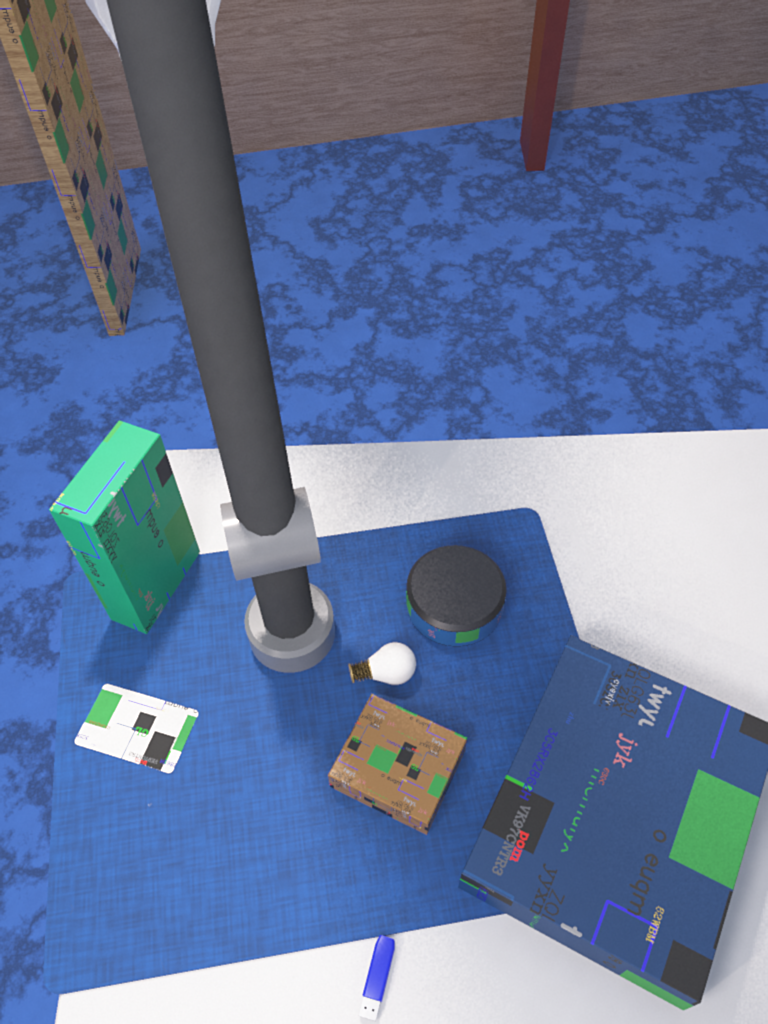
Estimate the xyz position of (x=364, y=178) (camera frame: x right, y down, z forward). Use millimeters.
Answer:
(-60, -1022, 2716)

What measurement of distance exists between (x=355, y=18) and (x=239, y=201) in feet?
7.956

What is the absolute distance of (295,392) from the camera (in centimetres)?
221.0

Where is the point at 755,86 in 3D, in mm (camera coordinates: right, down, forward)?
(1248, -1430, 2979)

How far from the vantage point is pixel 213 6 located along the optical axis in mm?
626

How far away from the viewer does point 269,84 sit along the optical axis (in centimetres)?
264.0

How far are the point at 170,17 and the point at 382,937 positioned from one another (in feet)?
1.877

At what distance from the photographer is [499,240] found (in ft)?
8.323

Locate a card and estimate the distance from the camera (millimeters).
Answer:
[137, 728], 718 millimeters

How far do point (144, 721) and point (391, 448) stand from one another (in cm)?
35.0

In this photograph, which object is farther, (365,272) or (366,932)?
(365,272)

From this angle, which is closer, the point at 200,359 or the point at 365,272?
the point at 200,359

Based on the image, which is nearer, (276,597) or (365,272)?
(276,597)

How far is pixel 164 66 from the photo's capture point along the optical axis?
39.6cm

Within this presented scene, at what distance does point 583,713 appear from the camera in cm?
67.4

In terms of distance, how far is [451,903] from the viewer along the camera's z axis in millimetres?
639

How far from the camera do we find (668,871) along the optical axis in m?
0.607

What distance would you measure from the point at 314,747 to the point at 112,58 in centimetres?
240.9
